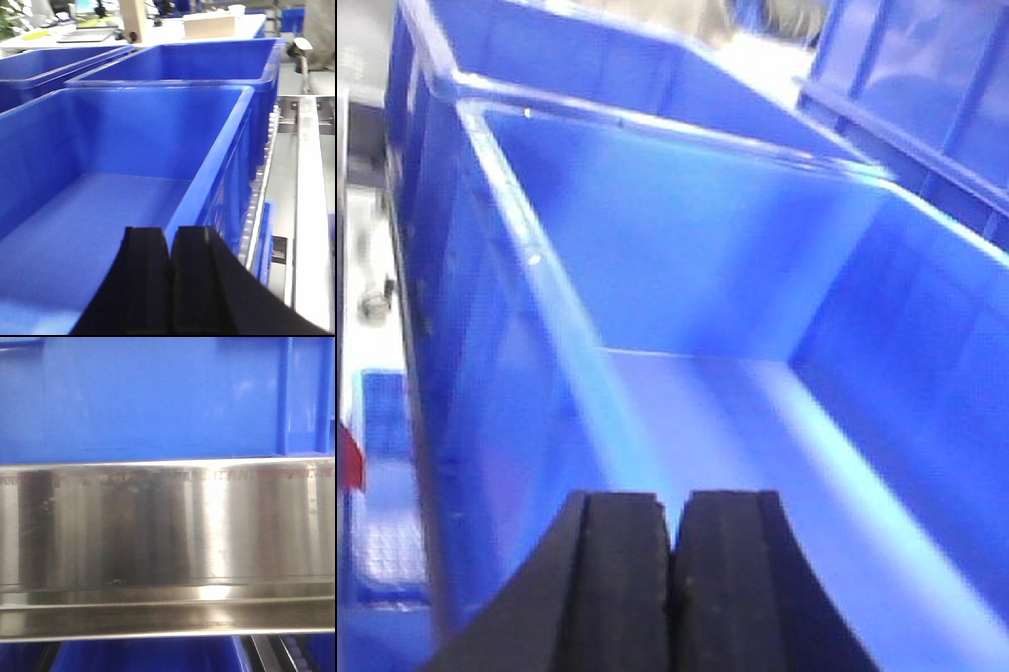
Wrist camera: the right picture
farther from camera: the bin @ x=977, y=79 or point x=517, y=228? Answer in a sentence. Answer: My answer is the bin @ x=977, y=79.
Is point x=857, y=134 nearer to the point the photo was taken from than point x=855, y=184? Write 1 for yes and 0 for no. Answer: 0
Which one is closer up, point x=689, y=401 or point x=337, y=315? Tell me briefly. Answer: Looks like point x=337, y=315.
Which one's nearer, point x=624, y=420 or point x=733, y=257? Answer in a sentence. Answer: Point x=624, y=420 sits closer.
